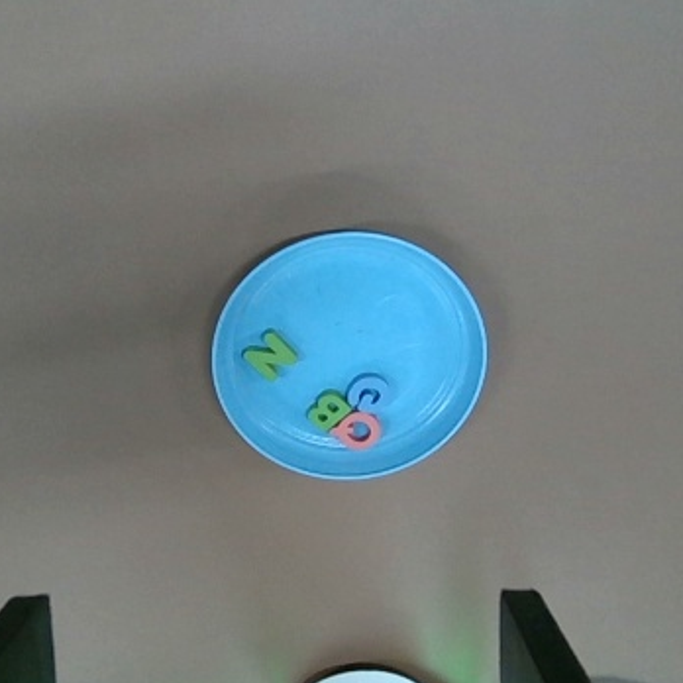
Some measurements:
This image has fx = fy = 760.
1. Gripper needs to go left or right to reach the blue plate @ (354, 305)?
Right
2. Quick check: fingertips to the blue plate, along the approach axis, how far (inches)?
About 15.6 inches
